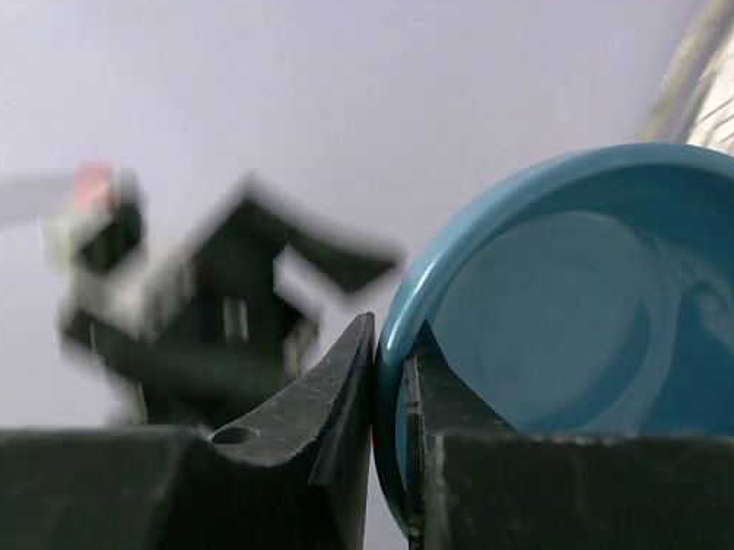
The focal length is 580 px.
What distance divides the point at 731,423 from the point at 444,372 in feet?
0.36

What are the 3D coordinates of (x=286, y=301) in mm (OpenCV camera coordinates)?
(-50, 16, 369)

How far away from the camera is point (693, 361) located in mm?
166

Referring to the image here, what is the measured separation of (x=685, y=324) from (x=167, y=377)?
0.758 feet

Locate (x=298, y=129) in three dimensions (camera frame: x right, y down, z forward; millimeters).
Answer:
(-85, -184, 728)

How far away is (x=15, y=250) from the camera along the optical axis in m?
0.79

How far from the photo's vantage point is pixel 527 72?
693 millimetres

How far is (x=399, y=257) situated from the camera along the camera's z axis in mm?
308

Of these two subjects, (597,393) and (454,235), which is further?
(597,393)

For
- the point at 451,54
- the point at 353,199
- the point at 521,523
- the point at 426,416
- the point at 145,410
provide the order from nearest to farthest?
the point at 521,523 → the point at 426,416 → the point at 145,410 → the point at 451,54 → the point at 353,199

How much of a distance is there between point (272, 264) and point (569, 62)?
0.52 meters

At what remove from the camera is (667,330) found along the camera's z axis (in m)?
0.17

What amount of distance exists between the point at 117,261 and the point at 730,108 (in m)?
0.61

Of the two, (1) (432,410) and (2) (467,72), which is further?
(2) (467,72)

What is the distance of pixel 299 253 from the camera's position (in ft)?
1.14

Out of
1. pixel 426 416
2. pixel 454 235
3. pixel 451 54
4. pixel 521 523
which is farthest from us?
pixel 451 54

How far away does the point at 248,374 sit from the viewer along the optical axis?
0.28 metres

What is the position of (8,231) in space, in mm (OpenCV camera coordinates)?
(-469, -58, 785)

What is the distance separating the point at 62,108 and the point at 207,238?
0.52 metres

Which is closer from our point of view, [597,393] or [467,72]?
[597,393]

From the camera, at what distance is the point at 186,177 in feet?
2.47

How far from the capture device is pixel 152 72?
715 mm

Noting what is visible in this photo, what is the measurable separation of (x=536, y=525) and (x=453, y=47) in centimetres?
72.7
